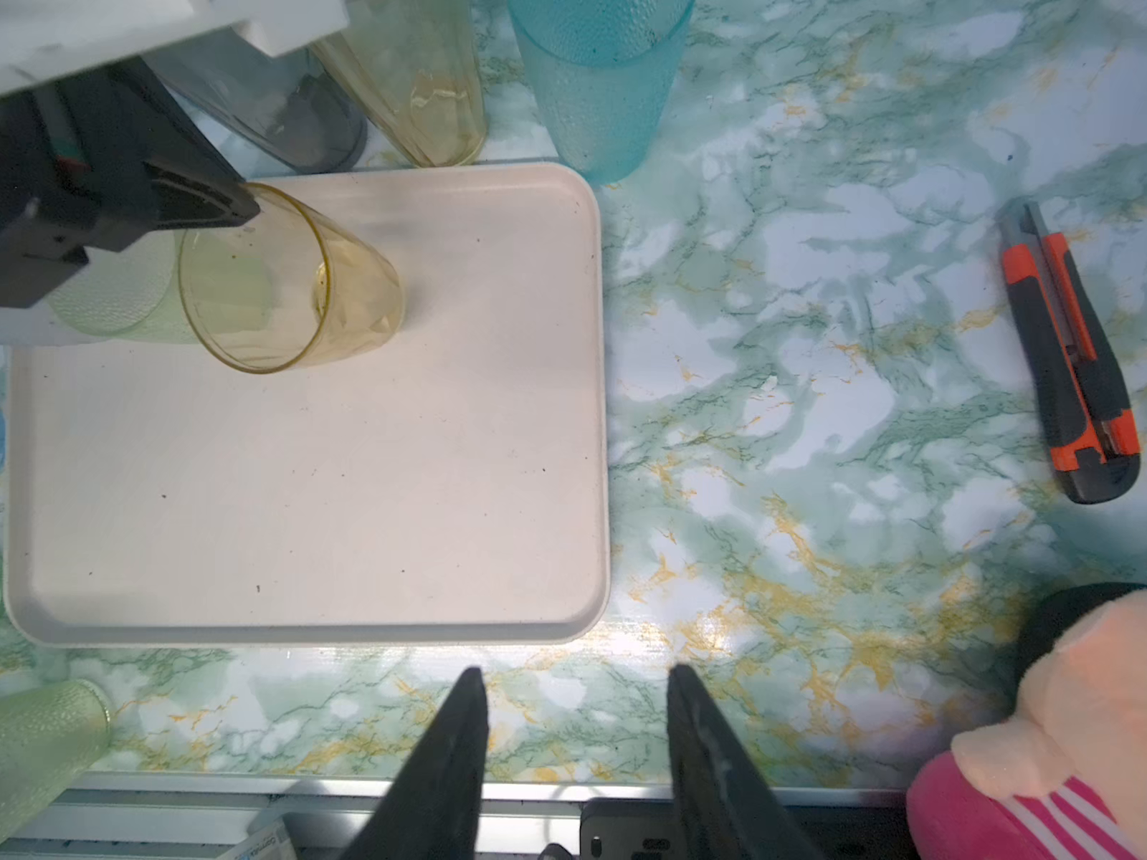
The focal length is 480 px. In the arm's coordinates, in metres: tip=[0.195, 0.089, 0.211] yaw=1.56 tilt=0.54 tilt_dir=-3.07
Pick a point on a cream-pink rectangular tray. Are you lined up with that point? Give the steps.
Cream-pink rectangular tray: at (309, 484)
Where the gripper would land: (584, 529)
Error right in the picture ≈ -0.173 m
Error up in the picture ≈ 0.025 m
Picture right, in the arm's axes = (cos(yaw), sin(yaw)) = (cos(1.56), sin(1.56)) = (0.011, 1.000)
Picture up, in the arm's axes = (-sin(yaw), cos(yaw)) = (-1.000, 0.011)
Move = error right * picture right + error up * picture up = -0.173 * (0.011, 1.000) + 0.025 * (-1.000, 0.011) = (-0.027, -0.173) m
New position = tip + move = (0.195, 0.089) + (-0.027, -0.173) = (0.168, -0.084) m
Length of the move = sqrt((-0.027)^2 + (-0.173)^2) = 0.175 m
Lined up (within 0.02 m)? 0.175 >= 0.02, so no
